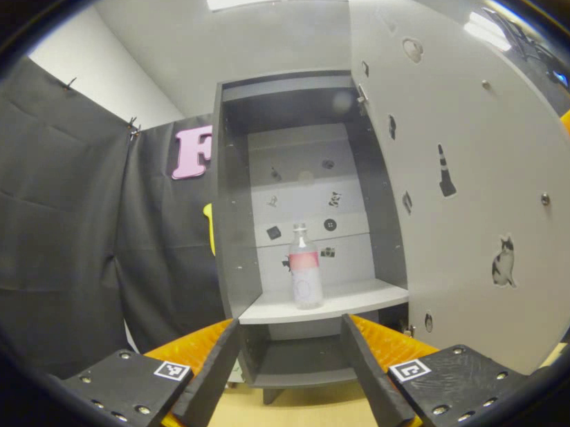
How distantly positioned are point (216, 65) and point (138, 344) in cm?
286.8

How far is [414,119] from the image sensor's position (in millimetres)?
252

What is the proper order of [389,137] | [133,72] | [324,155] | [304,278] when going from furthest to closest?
[133,72] > [324,155] > [304,278] > [389,137]

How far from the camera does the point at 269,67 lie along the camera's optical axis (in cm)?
197.6

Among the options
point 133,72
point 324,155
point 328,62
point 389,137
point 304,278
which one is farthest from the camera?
point 328,62

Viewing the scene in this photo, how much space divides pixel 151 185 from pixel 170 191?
0.145 metres

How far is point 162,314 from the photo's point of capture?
834 millimetres

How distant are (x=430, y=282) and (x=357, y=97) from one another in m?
0.555

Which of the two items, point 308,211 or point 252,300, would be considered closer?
point 252,300

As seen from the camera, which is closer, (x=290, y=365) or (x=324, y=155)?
(x=290, y=365)

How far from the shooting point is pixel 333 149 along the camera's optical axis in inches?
29.85

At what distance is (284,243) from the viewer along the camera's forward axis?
0.695 meters

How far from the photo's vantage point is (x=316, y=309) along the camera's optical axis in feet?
1.368

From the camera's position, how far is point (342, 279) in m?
0.649

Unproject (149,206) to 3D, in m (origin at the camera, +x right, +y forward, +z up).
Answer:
(-0.698, 0.986, 0.034)

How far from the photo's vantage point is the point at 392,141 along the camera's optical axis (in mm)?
351

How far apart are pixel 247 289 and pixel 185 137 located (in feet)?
3.436

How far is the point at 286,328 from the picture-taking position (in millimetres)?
601

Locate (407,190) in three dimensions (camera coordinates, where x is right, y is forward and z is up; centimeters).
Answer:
(20.4, 32.4, 4.3)

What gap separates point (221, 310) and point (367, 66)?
41.95 inches

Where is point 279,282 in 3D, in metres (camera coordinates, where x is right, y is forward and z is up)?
(-0.019, 0.668, -0.250)

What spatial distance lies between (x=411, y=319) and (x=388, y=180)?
343mm

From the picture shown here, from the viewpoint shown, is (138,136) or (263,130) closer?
(263,130)
